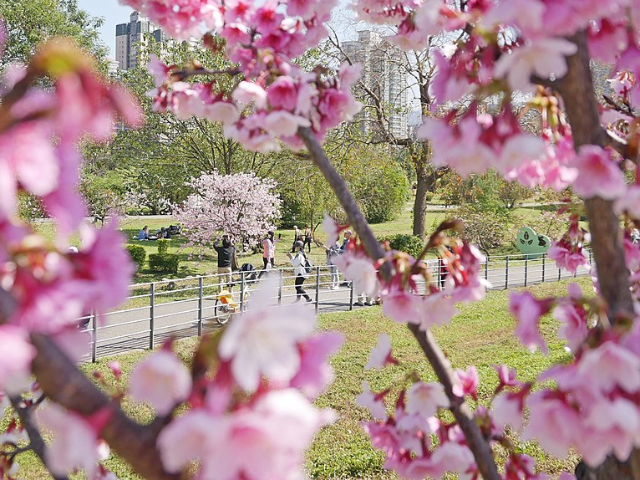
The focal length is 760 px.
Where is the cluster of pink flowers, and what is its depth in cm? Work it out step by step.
Position in the image: (414, 281)
Edges: (336, 264), (485, 293)
Apparent span = √((485 - 336)² + (293 - 264)²) = 152 px
True span ≈ 14.0 cm
Depth = focal length × true span / apparent span = 760 × 14.0 / 152 = 70.0 cm
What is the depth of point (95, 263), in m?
0.344
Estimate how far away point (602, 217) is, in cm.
52.3
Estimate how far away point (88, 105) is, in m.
0.295
